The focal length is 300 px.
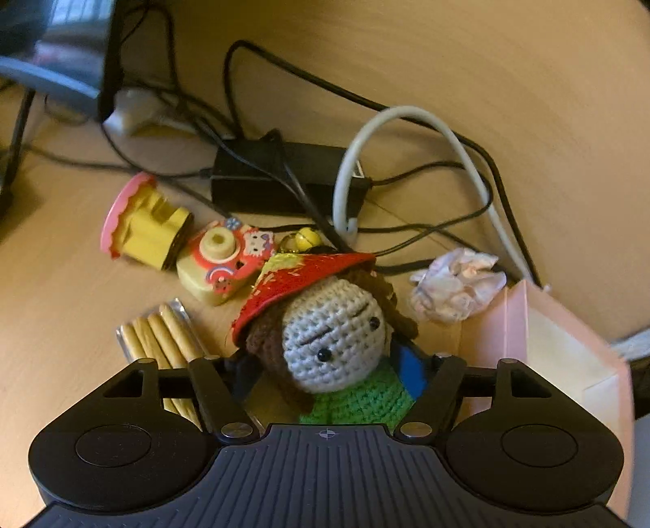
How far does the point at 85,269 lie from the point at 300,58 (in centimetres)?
21.2

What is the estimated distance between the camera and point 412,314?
0.211 metres

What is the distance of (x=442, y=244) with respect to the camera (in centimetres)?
25.7

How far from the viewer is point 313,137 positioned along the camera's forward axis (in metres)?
0.237

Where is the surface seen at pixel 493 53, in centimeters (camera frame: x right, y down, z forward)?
(10.6, -14.4, 14.0)

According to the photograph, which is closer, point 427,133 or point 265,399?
point 265,399

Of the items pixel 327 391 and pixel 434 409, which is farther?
pixel 327 391

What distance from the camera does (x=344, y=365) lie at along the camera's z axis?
0.112 meters

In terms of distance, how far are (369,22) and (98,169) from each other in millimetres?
241

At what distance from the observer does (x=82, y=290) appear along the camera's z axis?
0.463ft

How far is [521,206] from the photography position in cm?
20.7

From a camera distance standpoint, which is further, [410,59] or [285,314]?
[410,59]

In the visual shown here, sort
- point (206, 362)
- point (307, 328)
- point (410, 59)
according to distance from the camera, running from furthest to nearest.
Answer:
point (410, 59), point (307, 328), point (206, 362)

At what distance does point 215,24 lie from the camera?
179mm

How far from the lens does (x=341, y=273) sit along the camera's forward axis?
127 millimetres

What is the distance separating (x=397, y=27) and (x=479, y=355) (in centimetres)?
22.7

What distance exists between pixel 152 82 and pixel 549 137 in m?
0.352

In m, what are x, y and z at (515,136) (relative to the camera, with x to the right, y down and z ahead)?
(0.131, -0.098, 0.174)

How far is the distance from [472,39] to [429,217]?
6.03 inches

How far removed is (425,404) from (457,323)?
6.42 inches

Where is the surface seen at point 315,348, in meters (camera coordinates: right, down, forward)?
(-0.006, 0.028, 0.110)

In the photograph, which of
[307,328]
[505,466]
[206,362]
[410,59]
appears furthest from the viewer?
[410,59]

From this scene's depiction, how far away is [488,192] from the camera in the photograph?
19.7 cm
